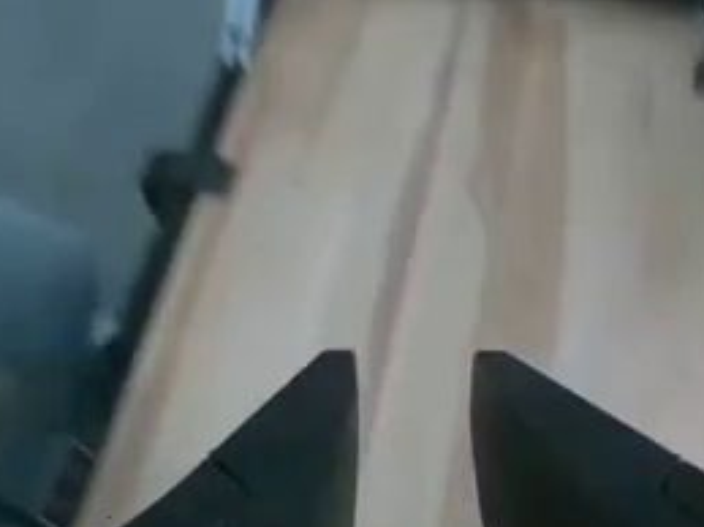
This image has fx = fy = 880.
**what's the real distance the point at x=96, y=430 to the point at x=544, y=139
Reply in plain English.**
In the real scene, the point at x=96, y=430 and the point at x=544, y=139 are separated by 330 millimetres, point to point.

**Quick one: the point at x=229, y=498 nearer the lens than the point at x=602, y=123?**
Yes.

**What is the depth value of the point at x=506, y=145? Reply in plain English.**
The range from the camera to the point at x=506, y=145 is 574 millimetres.

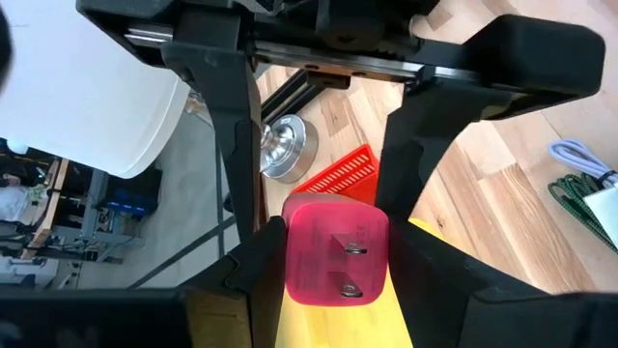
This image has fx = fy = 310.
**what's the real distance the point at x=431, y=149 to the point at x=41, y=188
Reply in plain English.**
In the real scene, the point at x=431, y=149 and the point at x=41, y=188 are separated by 3815 millimetres, point to point.

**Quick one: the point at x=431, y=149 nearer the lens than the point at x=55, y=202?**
Yes.

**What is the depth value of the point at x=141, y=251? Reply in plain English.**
The range from the camera to the point at x=141, y=251 is 3177 millimetres.

